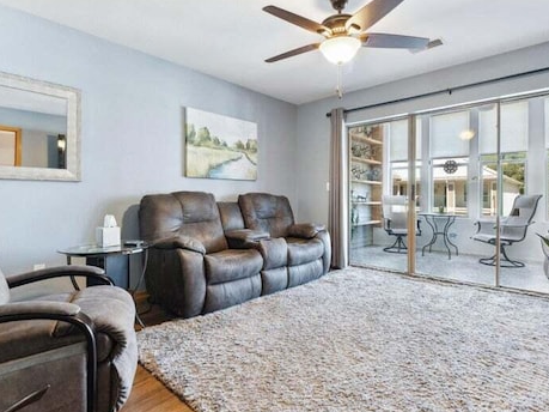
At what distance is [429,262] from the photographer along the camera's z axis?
462 centimetres

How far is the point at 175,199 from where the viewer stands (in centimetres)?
352

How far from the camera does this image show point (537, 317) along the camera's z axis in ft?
8.58

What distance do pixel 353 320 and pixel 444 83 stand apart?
2930mm

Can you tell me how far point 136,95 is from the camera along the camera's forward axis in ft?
11.4

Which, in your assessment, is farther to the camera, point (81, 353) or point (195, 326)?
point (195, 326)

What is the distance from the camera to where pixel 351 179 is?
16.0 ft

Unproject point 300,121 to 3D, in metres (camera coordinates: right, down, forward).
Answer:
(0.44, -1.37, 5.29)

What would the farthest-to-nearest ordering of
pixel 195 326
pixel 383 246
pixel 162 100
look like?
pixel 383 246
pixel 162 100
pixel 195 326

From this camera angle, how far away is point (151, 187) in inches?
144

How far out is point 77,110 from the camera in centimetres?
306

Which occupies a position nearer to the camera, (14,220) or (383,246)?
(14,220)

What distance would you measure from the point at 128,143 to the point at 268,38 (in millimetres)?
1732

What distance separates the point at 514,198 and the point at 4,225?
17.7ft

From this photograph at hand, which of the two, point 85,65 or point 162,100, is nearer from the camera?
point 85,65

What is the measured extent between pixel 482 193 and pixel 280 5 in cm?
368

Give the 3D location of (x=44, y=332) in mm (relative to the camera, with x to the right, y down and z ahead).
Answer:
(-906, 500, 1408)

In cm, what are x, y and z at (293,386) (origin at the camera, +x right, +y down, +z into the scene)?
(11, 95, 178)

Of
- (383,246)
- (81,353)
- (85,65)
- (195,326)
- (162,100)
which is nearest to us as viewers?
(81,353)

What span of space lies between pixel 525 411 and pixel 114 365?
187cm

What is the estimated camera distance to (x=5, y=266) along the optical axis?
2.76m

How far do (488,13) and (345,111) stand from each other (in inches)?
88.4

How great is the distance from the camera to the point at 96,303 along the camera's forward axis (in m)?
1.72
